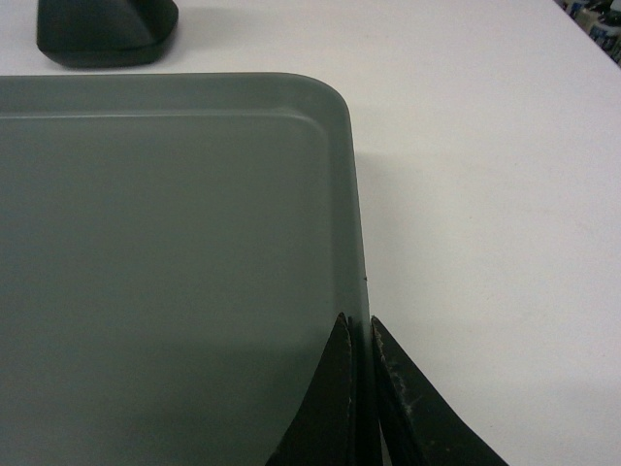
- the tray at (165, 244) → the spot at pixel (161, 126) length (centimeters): 6.7
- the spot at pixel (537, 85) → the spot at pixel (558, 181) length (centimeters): 12.1
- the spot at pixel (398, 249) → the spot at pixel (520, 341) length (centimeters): 6.5
